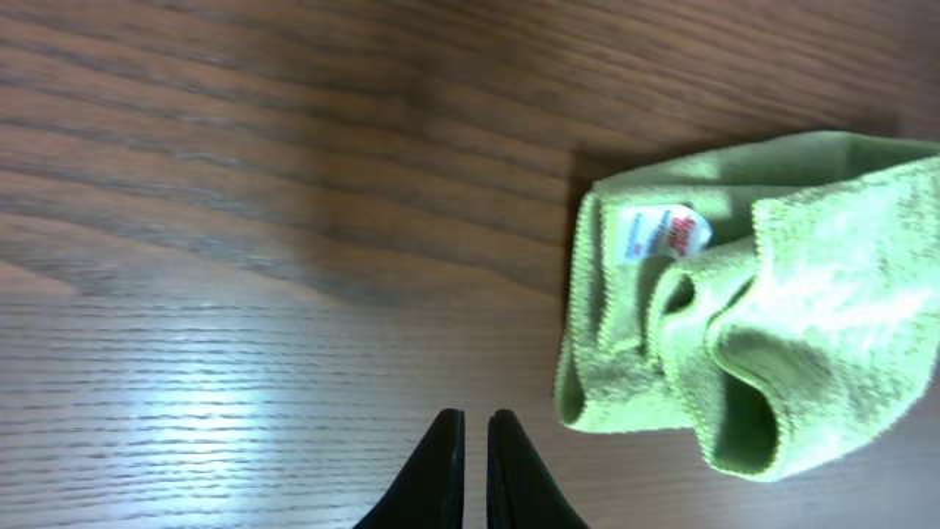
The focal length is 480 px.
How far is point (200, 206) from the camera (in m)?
0.145
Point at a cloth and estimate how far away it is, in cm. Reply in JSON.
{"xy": [749, 307], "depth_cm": 17.1}
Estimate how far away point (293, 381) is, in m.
0.162
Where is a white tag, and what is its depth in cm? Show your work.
Pixel: (663, 232)
Endpoints: (662, 204), (665, 254)
Size in the image = sqrt((665 - 662)^2 + (254 - 204)^2) = 50 px
Real size ≈ 1.7 cm
Depth = focal length * real size / size in the image = 480 * 1.7 / 50 = 16.3 cm
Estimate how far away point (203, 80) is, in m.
0.141
